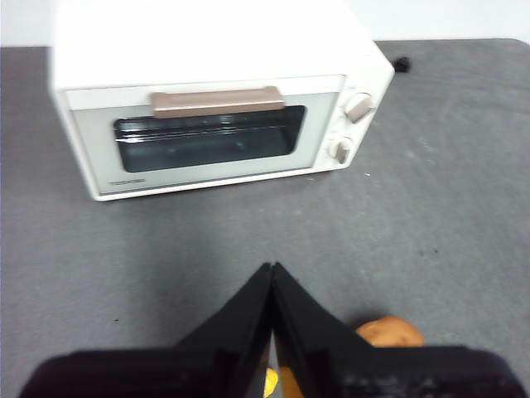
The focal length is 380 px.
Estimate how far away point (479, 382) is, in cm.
5.1
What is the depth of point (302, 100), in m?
0.440
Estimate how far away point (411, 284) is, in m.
0.508
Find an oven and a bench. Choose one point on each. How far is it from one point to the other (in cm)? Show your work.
Oven: at (214, 99), depth: about 37.6 cm
Bench: at (431, 208), depth: about 59.5 cm
Difference across the image: about 32.8 cm
Depth difference = 59.5 - 37.6 = 21.9 cm
Total distance = sqrt(difference across the image^2 + depth difference^2) = sqrt(32.8^2 + 21.9^2) = 39.4 cm
